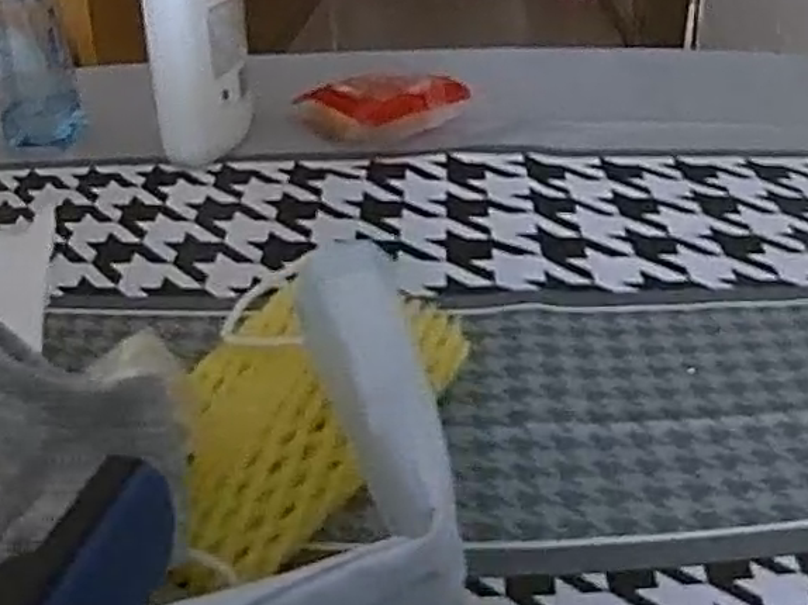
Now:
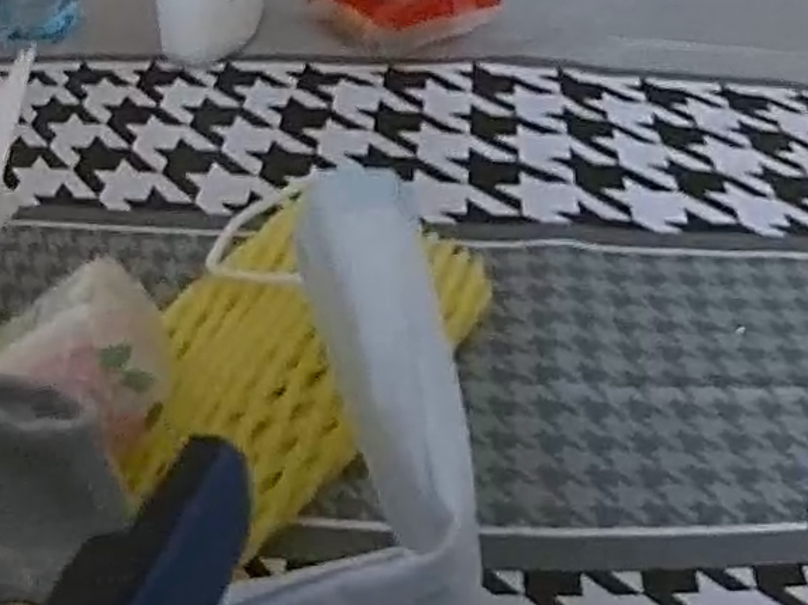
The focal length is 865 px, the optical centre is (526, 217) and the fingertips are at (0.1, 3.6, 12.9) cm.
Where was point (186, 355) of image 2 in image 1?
[208, 412]
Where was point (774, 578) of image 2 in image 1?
[724, 573]
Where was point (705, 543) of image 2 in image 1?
[663, 547]
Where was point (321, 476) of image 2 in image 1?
[328, 506]
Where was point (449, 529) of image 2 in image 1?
[435, 520]
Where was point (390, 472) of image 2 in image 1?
[383, 484]
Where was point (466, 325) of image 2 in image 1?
[447, 378]
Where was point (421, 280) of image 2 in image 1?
[406, 340]
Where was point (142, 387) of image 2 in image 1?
[182, 436]
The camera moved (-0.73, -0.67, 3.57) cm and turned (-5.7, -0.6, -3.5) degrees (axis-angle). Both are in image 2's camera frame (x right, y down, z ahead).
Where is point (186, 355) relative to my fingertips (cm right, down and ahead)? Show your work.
In image 1: (208, 412)
Lens distortion: too large to triangulate
Depth by eye ≈ 19.2 cm
Right of the camera ≈ -8.1 cm
Down from the camera ≈ 3.3 cm
Offset = (right, down, depth) - fingertips = (-8.1, 3.3, 19.2) - (0.1, 3.6, 12.9) = (-8.2, -0.3, 6.3) cm
Between the fingers? no
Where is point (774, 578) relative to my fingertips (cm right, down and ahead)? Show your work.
In image 1: (724, 573)
Lens distortion: significant, but it mostly cancels in the depth
With the camera's turn undone = (724, 573) rotated by (5.7, 0.6, 3.5) degrees = (708, 488)
Disparity in y = 488 - 578 = -90 px
Pixels from centre = 488 - 217 = 271 px
Depth = (focal length * move down - pixels from centre * move ahead) / disparity = (865 * (-0.67) - 271 * 3.57) / (-90) = (-579.55 - 967.47) / (-90) = -1547.02 / (-90) = 17.2 cm
Right of the camera ≈ 5.4 cm
Down from the camera ≈ 7.9 cm
Offset = (right, down, depth) - fingertips = (5.4, 7.9, 17.2) - (0.1, 3.6, 12.9) = (5.3, 4.3, 4.3) cm
Between the fingers? no
